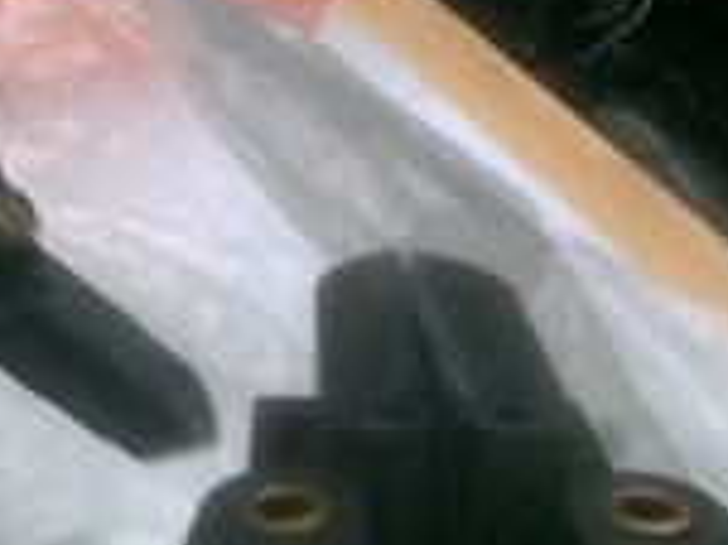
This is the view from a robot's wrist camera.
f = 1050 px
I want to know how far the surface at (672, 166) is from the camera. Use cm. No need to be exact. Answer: 196 centimetres
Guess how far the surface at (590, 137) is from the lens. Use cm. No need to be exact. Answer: 52 centimetres
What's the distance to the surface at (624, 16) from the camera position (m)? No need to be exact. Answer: 1.90 metres
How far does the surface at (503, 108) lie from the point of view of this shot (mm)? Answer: 503 millimetres
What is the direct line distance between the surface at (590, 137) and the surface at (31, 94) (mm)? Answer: 286 millimetres
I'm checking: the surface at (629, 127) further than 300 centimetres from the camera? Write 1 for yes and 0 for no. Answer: 0
